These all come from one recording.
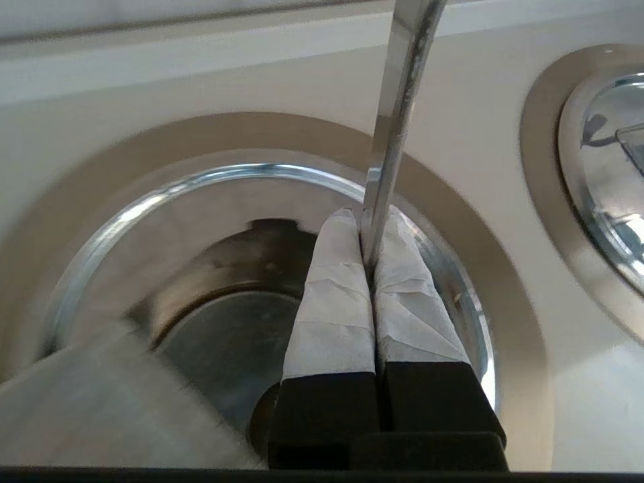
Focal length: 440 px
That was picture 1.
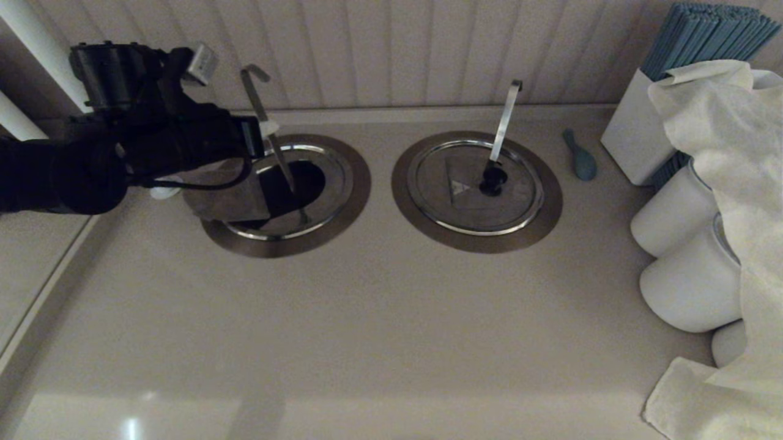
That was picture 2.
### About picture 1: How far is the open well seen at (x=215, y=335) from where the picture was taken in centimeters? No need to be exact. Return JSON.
{"estimate_cm": 24}

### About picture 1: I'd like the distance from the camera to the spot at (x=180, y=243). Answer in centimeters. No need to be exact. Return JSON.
{"estimate_cm": 25}

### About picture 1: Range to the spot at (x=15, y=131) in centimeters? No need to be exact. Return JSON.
{"estimate_cm": 26}

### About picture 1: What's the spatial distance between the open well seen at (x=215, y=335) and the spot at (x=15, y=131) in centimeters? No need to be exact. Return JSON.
{"estimate_cm": 17}

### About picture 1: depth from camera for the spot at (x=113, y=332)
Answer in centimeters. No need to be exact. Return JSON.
{"estimate_cm": 22}

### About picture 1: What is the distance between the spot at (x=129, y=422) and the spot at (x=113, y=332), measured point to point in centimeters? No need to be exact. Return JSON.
{"estimate_cm": 5}

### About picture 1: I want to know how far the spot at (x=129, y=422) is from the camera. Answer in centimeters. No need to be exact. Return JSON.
{"estimate_cm": 21}

